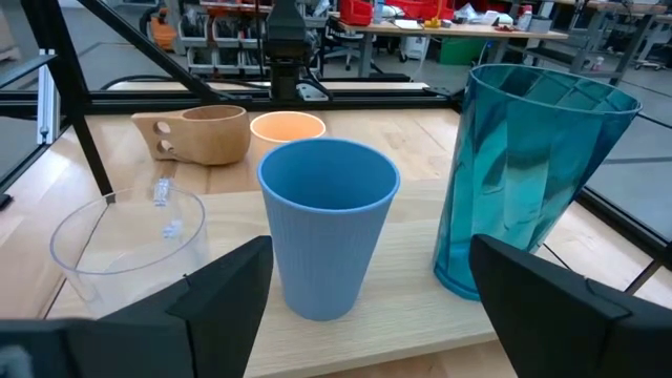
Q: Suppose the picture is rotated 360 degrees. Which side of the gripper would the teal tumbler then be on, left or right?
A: right
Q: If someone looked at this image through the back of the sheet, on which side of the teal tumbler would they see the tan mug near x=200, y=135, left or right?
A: right
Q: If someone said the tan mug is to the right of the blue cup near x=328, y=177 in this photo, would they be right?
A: no
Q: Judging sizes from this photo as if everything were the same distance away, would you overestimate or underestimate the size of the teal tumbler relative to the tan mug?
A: overestimate
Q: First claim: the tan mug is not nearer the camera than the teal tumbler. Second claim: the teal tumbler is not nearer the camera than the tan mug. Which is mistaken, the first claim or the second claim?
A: the second claim
